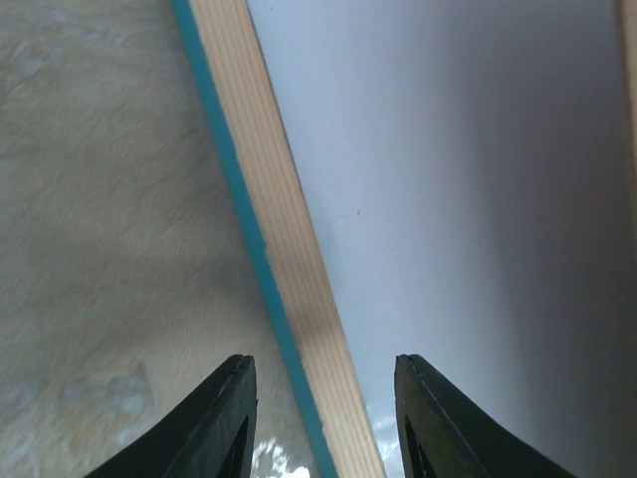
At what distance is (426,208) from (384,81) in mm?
49

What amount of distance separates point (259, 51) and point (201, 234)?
5.9cm

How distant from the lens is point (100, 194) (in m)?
0.105

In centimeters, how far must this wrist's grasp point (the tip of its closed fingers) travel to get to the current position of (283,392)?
3.6

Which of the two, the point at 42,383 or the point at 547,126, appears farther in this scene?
the point at 547,126

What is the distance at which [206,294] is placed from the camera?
0.116 m

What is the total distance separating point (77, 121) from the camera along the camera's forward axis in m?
0.103

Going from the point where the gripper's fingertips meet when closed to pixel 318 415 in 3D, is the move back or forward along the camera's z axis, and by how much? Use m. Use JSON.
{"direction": "forward", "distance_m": 0.030}

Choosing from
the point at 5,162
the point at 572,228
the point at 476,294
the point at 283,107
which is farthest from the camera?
the point at 572,228

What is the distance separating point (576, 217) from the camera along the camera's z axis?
0.181 meters

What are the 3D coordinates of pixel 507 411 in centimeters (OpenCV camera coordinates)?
(7.9, 7.3, 16.4)

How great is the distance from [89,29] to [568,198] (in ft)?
0.647

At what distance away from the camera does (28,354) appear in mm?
98

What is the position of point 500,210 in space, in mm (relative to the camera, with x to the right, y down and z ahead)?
(76, -12, 163)

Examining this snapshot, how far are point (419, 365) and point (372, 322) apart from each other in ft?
0.188

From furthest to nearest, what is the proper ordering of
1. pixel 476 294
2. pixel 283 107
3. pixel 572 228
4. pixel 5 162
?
pixel 572 228, pixel 476 294, pixel 283 107, pixel 5 162

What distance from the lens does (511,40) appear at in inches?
6.53

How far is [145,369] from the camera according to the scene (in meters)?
0.109

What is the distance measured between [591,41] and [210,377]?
0.223m

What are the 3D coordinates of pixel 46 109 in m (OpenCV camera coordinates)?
(-0.071, -0.034, 0.100)

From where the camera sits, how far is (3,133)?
0.316 feet

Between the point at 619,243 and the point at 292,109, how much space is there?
178mm

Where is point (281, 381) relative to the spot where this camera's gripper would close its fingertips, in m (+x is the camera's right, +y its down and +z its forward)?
(-0.014, 0.012, 0.030)

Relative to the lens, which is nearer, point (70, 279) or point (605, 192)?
point (70, 279)

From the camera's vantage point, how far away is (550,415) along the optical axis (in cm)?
17.4

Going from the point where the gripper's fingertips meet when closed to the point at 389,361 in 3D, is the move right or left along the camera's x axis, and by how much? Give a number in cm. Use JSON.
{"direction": "right", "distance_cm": 2.4}

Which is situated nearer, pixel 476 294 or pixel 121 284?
pixel 121 284
